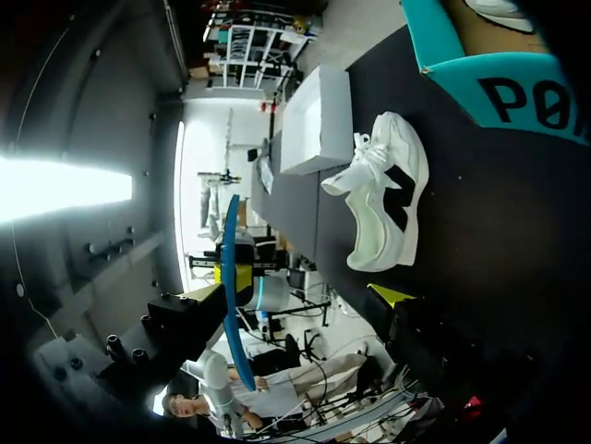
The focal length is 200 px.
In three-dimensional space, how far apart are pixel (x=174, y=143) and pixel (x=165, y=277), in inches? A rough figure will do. roughly 137 in
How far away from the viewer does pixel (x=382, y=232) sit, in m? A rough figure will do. roughly 0.28 m
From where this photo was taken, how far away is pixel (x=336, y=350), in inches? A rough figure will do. roughly 77 in
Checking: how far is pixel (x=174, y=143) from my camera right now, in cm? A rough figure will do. roughly 385 cm
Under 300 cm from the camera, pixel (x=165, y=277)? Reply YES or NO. NO
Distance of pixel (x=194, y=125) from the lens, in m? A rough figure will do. roughly 3.96 m
